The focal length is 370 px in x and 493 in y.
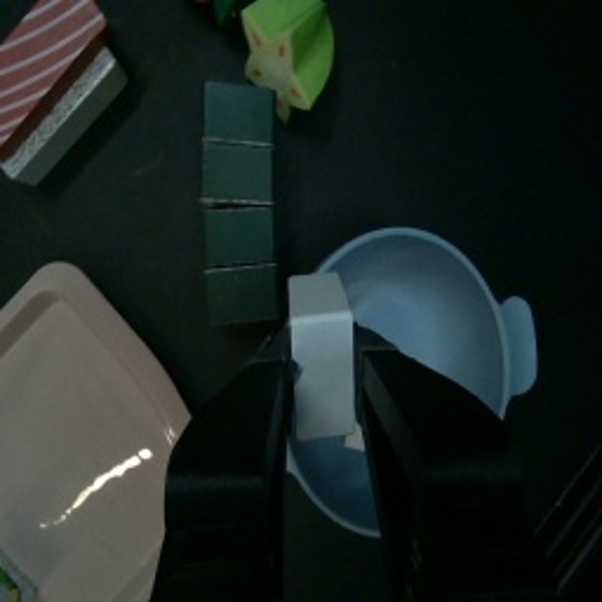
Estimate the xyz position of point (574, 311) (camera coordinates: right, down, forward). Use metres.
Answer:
(0.211, 0.005, 0.281)

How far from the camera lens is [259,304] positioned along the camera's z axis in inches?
8.61

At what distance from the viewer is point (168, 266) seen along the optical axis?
0.247 m

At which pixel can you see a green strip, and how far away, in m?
(238, 212), 0.215 m

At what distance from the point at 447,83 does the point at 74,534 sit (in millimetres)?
346

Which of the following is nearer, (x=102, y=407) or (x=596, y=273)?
(x=102, y=407)

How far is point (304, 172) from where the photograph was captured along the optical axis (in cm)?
25.9

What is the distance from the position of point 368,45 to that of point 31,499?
319 mm

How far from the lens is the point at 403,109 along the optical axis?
0.263 m

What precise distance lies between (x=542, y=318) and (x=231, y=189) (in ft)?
0.789

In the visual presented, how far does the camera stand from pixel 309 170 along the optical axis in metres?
0.259

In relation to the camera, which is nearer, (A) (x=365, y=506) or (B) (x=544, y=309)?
(A) (x=365, y=506)

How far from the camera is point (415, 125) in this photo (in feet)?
0.867

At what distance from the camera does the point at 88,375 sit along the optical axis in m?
0.236

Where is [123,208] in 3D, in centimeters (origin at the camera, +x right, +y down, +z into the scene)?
(-11.7, -4.7, 24.4)

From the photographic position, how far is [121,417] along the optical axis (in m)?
0.240

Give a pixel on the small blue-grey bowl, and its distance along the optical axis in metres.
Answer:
(436, 318), 0.256 metres

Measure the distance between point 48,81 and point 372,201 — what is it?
0.204 metres
